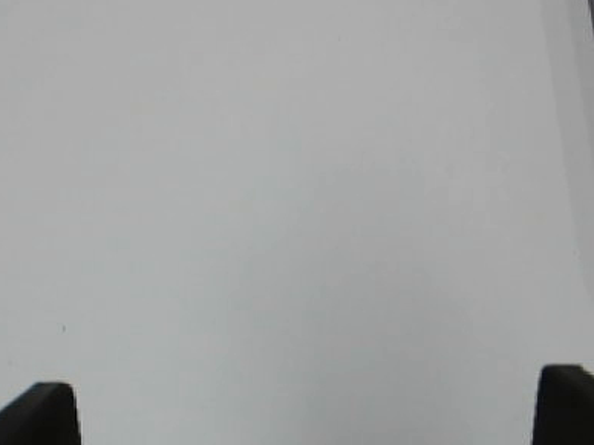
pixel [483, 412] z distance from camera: 14.2 in.
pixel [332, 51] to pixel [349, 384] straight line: 8.0 in.
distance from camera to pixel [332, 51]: 18.0 in.
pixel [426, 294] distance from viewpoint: 15.3 in.
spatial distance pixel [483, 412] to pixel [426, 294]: 2.5 in.
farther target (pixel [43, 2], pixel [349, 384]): Pixel [43, 2].
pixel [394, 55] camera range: 17.9 in.
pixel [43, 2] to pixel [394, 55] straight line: 8.8 in.
